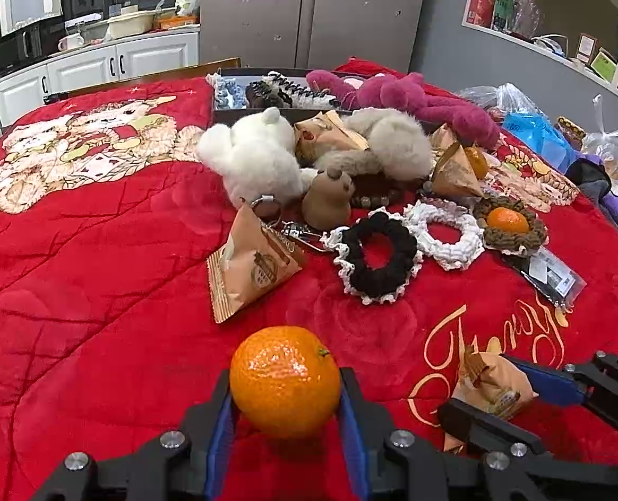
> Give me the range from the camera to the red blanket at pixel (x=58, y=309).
149 mm.
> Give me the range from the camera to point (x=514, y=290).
208 mm.
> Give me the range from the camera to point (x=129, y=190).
242 mm.
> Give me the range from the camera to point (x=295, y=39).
1143 mm.
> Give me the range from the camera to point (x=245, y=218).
158 mm.
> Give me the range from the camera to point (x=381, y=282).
179 mm.
